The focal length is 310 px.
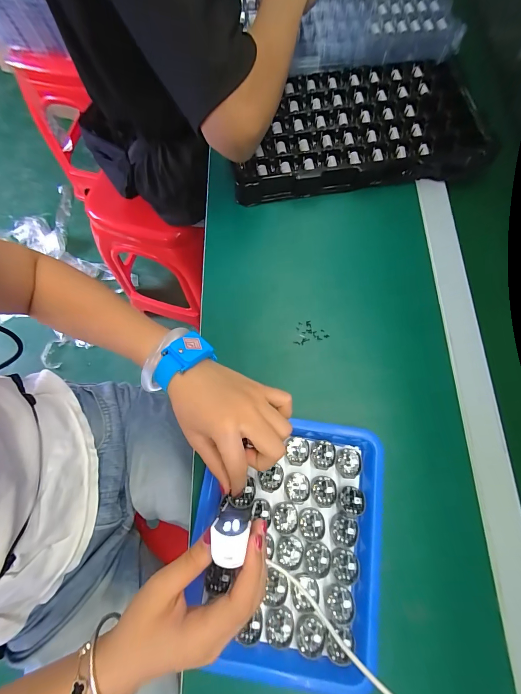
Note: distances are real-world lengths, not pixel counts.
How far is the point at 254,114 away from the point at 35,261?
257 millimetres

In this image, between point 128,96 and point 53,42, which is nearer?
point 128,96

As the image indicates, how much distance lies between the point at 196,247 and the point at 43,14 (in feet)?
2.25

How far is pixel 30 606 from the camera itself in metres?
0.33

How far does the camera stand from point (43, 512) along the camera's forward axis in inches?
12.38

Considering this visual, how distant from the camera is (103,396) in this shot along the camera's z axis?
43.4 centimetres

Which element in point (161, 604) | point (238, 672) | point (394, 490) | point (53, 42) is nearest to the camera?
point (161, 604)

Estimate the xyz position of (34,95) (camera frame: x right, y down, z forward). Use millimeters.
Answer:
(-672, -747, 920)

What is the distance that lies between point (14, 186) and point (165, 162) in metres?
1.20

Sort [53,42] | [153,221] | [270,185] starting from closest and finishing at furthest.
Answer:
[270,185] → [153,221] → [53,42]

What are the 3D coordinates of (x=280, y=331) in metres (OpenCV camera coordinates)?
(0.024, -0.020, 0.380)

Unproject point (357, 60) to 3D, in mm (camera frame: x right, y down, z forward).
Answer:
(146, -432, 466)

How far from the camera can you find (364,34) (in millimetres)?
466

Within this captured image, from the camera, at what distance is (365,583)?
293 mm

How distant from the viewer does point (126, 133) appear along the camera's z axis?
51.8 centimetres

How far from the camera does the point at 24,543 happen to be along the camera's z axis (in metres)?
0.30

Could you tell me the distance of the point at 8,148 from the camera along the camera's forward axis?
4.248 feet

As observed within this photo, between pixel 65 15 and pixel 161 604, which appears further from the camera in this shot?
pixel 65 15

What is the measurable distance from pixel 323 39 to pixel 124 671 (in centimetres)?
74.5

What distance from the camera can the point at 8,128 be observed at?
1.29 metres

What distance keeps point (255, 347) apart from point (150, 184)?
0.44m

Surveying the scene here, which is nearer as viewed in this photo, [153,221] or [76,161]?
[153,221]

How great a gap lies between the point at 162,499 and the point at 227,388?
25.0cm
